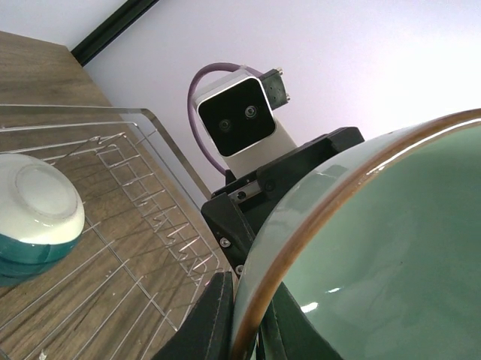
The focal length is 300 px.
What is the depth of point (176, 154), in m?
0.528
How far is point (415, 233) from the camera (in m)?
0.121
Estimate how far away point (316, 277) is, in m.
0.119
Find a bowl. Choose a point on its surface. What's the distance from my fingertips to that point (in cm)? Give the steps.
Where the fingertips would meet: pixel (245, 289), depth ≈ 9.5 cm
Bowl: pixel (42, 217), depth ≈ 23.5 cm
Ahead = object depth - fingertip depth = 23.5 - 9.5 = 14.0 cm
Right of the fingertips ≈ -16.3 cm
Down from the fingertips ≈ -0.7 cm
Distance = √(ahead² + right² + down²) = √(14.0² + (-16.3)² + (-0.7)²) = 21.5 cm
